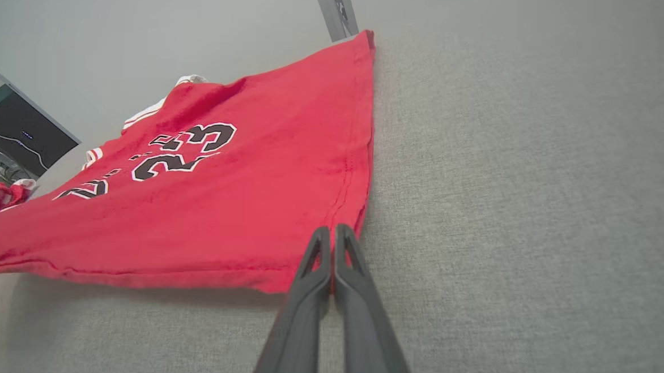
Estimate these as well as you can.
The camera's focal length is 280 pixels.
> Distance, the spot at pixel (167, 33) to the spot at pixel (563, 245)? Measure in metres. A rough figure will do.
0.88 metres
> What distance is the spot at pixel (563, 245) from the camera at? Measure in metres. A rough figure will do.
0.13 metres
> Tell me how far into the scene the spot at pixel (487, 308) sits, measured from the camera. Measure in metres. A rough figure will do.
0.13 metres
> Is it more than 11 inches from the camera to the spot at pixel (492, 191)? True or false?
False
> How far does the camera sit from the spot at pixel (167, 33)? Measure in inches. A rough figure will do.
28 inches
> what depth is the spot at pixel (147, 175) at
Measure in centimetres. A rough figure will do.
26 centimetres
